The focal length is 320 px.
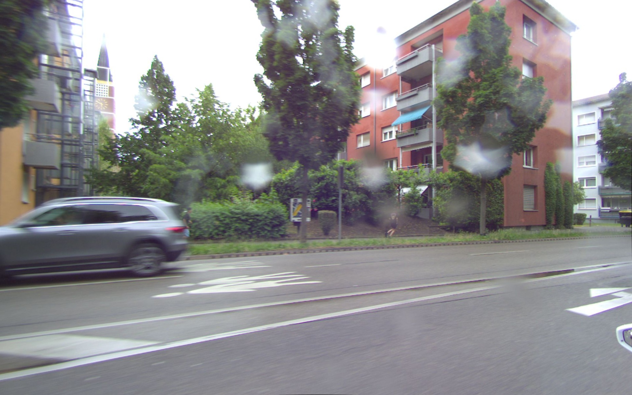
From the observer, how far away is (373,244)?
12862mm

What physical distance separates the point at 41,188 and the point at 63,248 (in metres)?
15.1

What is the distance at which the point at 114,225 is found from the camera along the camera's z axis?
6.79 metres

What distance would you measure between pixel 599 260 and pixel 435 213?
11373mm

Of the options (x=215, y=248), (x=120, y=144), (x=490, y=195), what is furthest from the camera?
(x=120, y=144)

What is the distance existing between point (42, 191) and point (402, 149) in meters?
24.0

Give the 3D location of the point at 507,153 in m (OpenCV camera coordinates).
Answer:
(9.76, -2.32, 16.73)

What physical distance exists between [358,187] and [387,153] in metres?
11.1

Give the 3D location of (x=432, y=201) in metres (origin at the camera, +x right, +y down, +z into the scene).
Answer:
(7.06, 0.12, 20.10)

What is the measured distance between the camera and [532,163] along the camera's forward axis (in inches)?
889

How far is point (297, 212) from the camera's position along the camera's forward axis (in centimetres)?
1501

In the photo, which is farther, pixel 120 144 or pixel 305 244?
pixel 120 144

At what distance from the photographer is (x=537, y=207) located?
22.5 m

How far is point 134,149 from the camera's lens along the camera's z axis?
30251mm

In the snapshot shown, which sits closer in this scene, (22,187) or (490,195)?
(22,187)

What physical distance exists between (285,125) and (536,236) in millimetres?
14470

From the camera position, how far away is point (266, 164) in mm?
27159

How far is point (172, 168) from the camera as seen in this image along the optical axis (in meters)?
23.9

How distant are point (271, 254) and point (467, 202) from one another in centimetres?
1323

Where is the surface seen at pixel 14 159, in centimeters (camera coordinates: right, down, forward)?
(-1286, -164, 1371)

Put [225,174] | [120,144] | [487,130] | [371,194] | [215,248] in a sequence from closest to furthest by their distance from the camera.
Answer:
1. [215,248]
2. [487,130]
3. [371,194]
4. [225,174]
5. [120,144]

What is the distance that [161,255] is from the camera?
7.04 metres

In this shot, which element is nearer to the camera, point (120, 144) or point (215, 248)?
point (215, 248)
